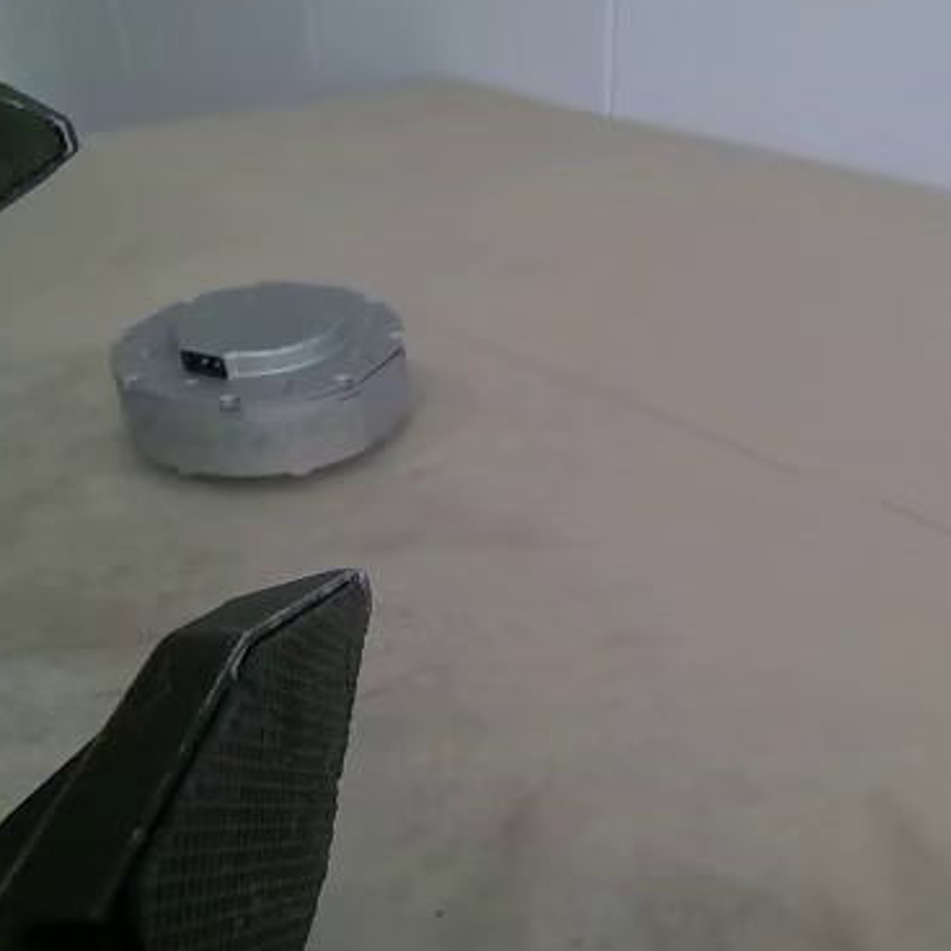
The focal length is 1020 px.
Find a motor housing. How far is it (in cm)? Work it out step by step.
Position in the image: (262, 383)
Edge pixels: (123, 405), (403, 359)
Size in pixels = sqrt((403 - 123)^2 + (405 - 359)^2) = 284 px
Real size: about 8.5 cm
Distance from the camera = focal length * real size / size in pixels = 1020 * 8.5 / 284 = 30.5 cm
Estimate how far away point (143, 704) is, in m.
0.07
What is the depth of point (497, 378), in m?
0.38
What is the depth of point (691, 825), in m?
0.21
